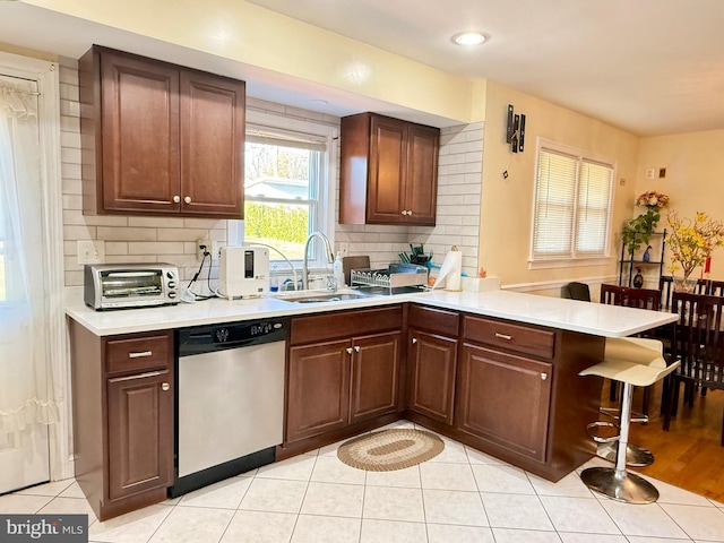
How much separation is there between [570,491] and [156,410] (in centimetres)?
212

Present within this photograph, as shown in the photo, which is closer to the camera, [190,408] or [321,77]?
[190,408]

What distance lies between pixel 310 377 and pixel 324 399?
0.18 meters

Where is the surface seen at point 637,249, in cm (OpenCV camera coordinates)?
(308, -25, 543)

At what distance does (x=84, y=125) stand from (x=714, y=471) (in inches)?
154

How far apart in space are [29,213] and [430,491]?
2.43 meters

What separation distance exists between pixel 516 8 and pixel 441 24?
1.31 ft

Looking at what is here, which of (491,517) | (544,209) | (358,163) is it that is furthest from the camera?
(544,209)

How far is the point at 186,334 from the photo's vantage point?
2260 millimetres

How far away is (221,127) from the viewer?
2652 millimetres

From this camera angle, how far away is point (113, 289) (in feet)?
7.75

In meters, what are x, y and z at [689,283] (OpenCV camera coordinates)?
(2.63, 0.10, 3.90)

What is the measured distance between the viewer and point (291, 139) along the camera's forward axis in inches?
133

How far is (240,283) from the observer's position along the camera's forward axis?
2842mm

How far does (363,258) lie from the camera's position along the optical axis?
12.4 ft

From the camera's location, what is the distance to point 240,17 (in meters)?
2.40

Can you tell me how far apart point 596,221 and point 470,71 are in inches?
96.6

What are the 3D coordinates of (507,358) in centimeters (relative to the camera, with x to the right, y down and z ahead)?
(82, 49, 275)

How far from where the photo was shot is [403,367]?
3.29m

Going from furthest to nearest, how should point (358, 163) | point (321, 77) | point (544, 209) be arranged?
point (544, 209) → point (358, 163) → point (321, 77)

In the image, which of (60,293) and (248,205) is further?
(248,205)

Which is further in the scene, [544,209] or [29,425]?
[544,209]

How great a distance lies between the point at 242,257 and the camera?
9.31ft
